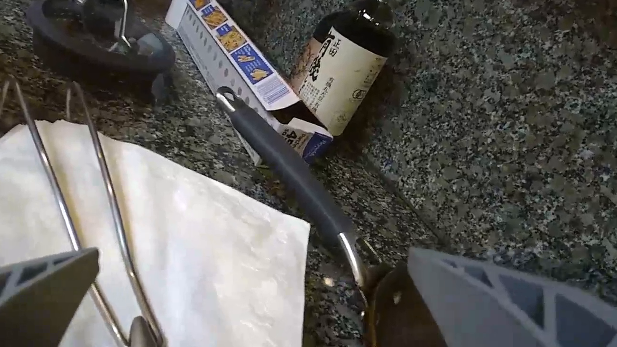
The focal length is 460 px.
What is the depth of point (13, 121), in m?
0.33
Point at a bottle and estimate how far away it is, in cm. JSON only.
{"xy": [357, 45], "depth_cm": 45.9}
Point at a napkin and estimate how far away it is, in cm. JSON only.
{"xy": [218, 258], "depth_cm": 23.0}
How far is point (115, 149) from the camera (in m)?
0.27
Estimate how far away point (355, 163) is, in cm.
54.5
